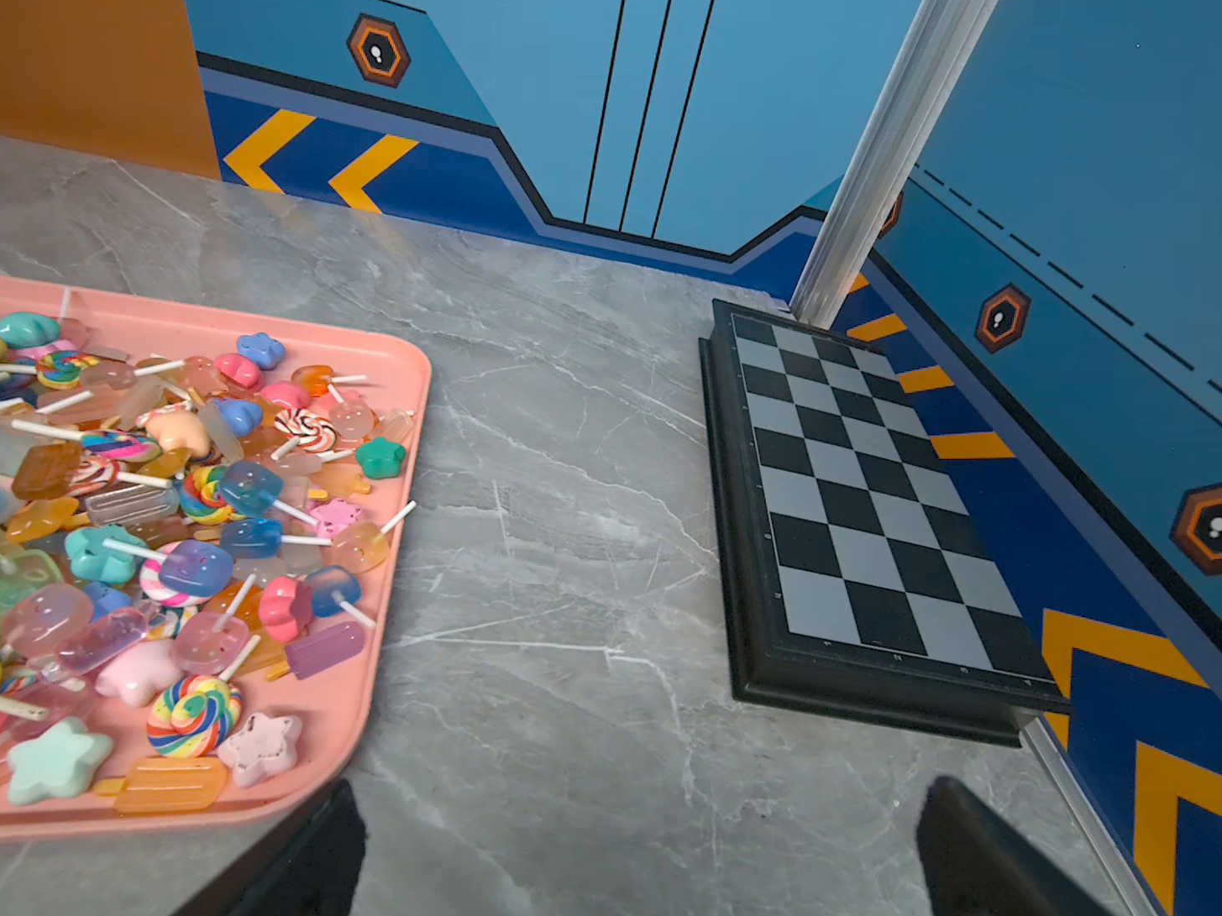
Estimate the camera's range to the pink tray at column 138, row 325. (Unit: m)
0.327 metres.
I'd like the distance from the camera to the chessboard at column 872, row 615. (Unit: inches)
10.8 inches.
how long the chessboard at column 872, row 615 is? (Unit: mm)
286 millimetres.
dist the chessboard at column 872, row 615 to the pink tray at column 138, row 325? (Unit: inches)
17.0 inches.
